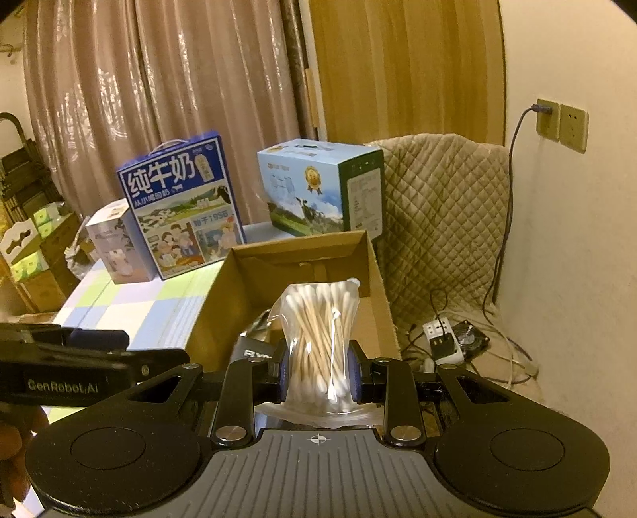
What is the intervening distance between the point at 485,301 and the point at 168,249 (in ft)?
2.995

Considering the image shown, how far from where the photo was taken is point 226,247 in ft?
2.151

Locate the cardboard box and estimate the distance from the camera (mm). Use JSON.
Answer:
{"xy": [299, 247], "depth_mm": 443}

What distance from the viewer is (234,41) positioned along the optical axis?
109.5cm

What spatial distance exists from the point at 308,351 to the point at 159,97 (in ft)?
5.446

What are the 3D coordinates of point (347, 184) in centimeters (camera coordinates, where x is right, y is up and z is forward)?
(5.2, 16.1, 50.8)

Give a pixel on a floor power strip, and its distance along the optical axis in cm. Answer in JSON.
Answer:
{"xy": [442, 339], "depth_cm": 66.7}

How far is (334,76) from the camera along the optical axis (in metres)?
0.577

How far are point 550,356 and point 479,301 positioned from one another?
30.9 centimetres

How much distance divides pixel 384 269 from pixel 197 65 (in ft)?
4.516

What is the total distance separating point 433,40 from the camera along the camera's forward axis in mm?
510

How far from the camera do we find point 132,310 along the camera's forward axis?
0.563m

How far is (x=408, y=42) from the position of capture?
519mm

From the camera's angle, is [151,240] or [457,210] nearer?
[151,240]

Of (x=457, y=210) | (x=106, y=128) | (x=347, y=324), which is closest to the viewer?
(x=347, y=324)

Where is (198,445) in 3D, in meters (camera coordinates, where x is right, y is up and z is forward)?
(-0.025, -0.035, 0.050)

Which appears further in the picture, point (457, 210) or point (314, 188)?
point (457, 210)

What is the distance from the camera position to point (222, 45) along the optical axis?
1.105 metres

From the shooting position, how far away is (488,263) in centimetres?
78.5
